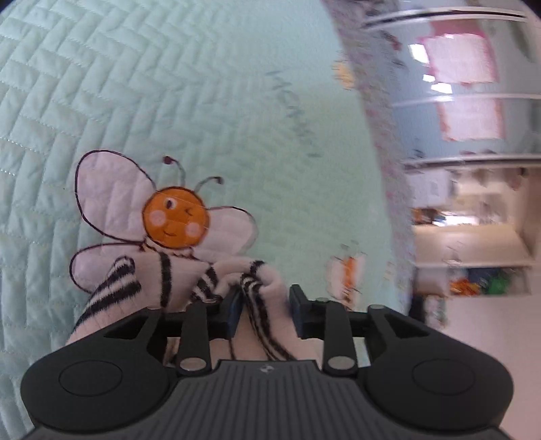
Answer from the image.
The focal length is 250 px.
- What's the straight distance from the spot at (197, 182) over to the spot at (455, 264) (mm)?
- 2908 millimeters.
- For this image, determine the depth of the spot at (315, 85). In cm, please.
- 36.3 centimeters.
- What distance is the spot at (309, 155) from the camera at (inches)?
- 12.9 inches.
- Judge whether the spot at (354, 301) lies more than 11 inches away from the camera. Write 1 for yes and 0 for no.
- 1
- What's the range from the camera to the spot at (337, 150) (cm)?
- 41.4 centimeters.
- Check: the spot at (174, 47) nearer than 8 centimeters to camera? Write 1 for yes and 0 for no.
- 0
